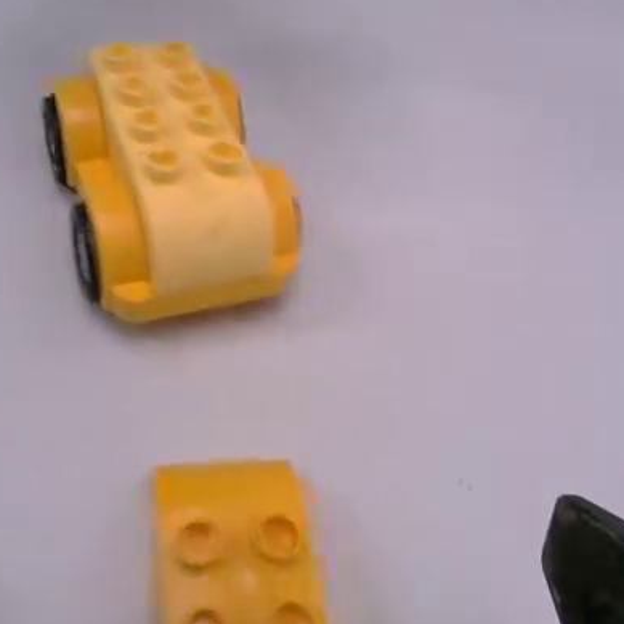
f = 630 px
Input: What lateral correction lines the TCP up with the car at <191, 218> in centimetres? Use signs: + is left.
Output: +1.2
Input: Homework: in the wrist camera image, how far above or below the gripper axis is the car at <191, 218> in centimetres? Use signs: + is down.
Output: -2.2
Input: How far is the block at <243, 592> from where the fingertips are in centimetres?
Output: 3.4
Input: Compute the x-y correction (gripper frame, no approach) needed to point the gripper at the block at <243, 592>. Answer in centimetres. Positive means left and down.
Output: -0.1, +3.1
